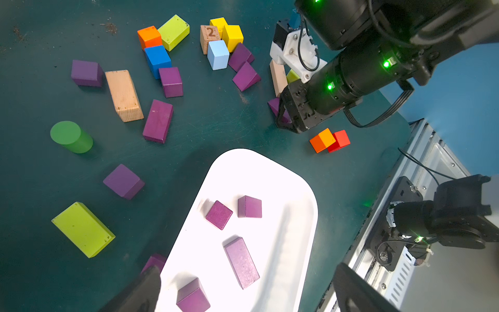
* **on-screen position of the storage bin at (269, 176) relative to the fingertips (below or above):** Above
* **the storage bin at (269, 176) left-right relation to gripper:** Right
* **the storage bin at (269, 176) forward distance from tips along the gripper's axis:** 17.8 cm
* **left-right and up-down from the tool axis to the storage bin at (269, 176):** 3.7 cm right, 4.6 cm down
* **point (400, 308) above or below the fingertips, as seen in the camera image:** Below
